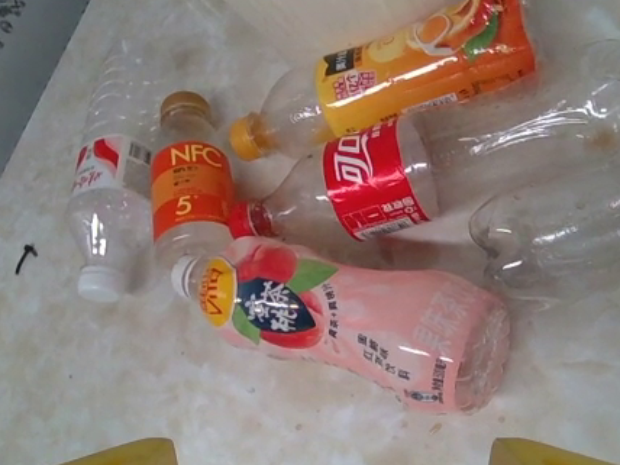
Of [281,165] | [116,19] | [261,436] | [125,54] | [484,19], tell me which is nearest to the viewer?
[484,19]

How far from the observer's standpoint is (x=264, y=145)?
1.302 ft

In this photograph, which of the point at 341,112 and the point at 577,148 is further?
the point at 341,112

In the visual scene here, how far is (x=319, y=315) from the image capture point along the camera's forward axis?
0.282m

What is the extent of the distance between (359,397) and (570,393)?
11.2 centimetres

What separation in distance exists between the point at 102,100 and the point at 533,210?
14.28 inches

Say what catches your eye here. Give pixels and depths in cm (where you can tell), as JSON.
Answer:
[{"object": "NFC bottle", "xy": [189, 187], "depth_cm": 38.0}, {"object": "orange-label bottle", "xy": [426, 58], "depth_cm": 31.8}, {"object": "small white-capped bottle", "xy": [105, 210], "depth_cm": 43.0}, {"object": "clear bottle", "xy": [446, 164]}, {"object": "pink bottle", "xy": [351, 325], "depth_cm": 27.0}]

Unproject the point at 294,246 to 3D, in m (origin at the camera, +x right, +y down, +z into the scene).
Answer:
(-0.008, 0.008, 0.315)

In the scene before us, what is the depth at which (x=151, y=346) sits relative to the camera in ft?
1.384

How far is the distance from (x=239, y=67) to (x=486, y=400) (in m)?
0.354

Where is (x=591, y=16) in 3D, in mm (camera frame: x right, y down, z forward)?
(171, -131, 340)

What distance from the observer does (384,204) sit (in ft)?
1.006

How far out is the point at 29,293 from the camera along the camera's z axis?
530 millimetres

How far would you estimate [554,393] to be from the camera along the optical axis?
26.9 cm

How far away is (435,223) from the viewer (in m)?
0.339

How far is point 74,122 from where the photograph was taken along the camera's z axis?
0.609 meters

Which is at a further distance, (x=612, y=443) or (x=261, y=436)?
(x=261, y=436)

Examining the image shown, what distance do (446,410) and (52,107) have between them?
57.2cm
